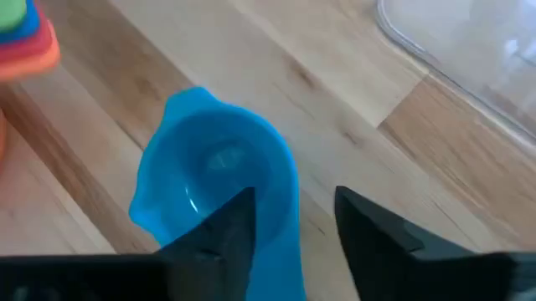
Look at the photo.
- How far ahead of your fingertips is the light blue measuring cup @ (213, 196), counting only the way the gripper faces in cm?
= 1.4
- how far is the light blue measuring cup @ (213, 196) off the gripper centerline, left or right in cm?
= left: 3.8
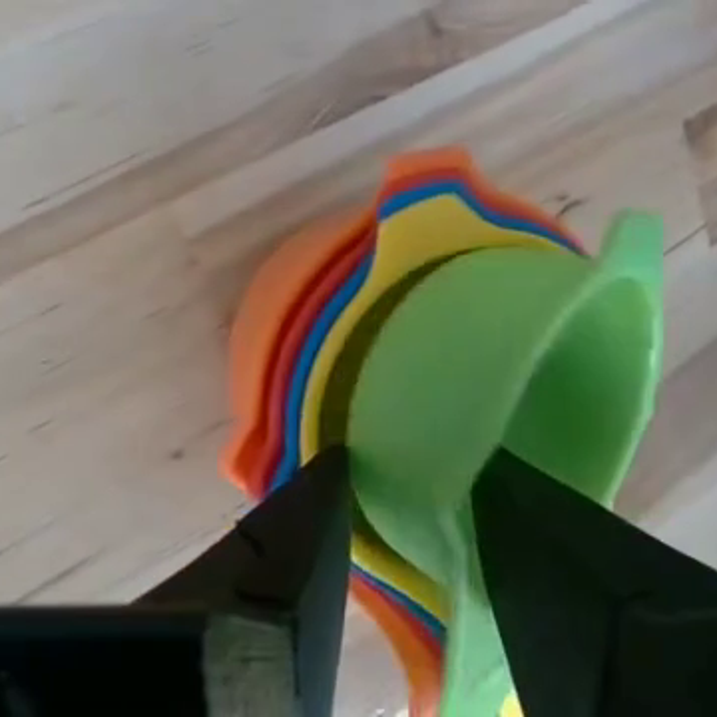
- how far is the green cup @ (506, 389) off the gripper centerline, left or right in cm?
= right: 1.1
